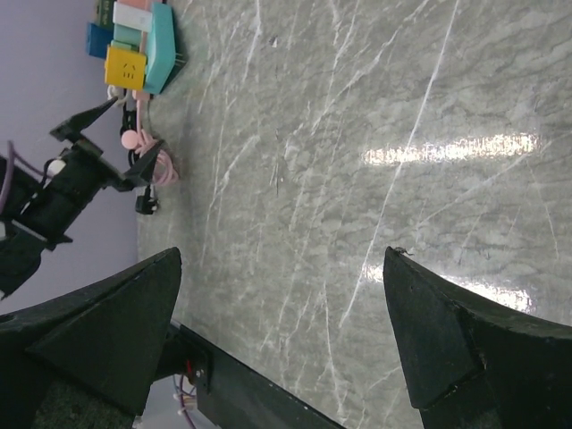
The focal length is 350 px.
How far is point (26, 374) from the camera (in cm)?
6.5
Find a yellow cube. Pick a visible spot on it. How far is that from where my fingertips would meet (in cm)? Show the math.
Where the fingertips would meet: at (280, 256), depth ≈ 14.9 cm
Yellow cube: at (123, 64), depth ≈ 59.4 cm
Ahead = object depth - fingertip depth = 59.4 - 14.9 = 44.5 cm
Right of the fingertips ≈ -28.3 cm
Down from the fingertips ≈ -27.1 cm
Straight-line distance = √(ahead² + right² + down²) = √(44.5² + (-28.3)² + (-27.1)²) = 59.3 cm
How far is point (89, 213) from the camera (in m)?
0.769
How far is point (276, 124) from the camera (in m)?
0.414
